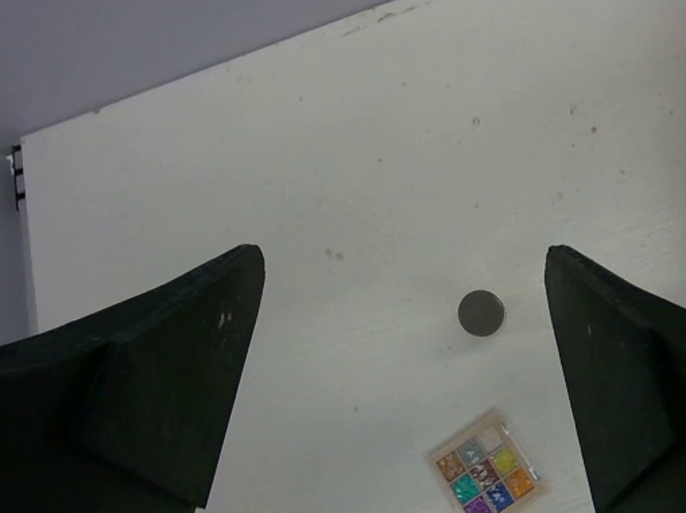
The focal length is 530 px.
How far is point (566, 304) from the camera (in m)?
0.129
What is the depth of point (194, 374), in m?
0.105
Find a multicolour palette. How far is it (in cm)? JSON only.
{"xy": [483, 469], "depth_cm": 41.9}
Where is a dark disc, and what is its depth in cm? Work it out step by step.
Position in the image: (480, 310)
Endpoints: (464, 297), (496, 328)
Apparent size = sqrt((496 - 464)^2 + (328 - 297)^2) = 45 px
True size ≈ 2.8 cm
Distance from the camera = focal length * true size / apparent size = 530 * 2.8 / 45 = 33.0 cm
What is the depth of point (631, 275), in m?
0.443
